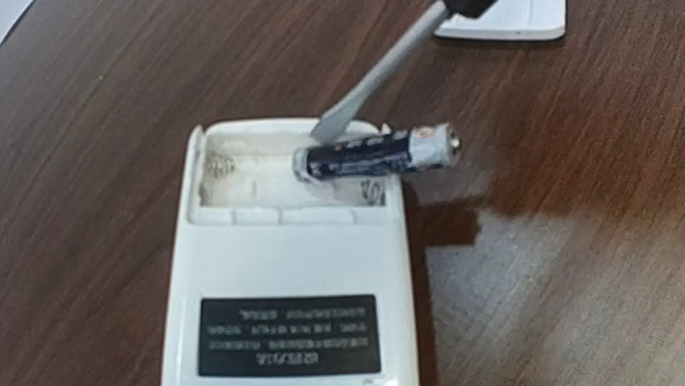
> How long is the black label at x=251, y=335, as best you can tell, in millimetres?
36
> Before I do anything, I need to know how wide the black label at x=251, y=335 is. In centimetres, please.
1.6
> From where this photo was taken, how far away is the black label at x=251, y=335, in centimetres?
9.2
